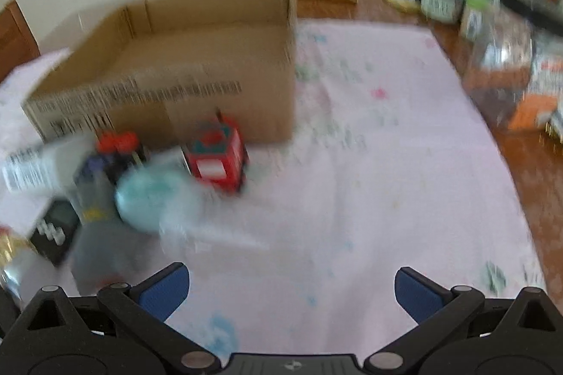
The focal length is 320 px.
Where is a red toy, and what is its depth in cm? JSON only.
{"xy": [216, 160], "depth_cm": 19.8}
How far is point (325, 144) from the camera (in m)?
0.265
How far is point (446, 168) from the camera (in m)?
0.249
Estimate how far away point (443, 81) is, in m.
0.329
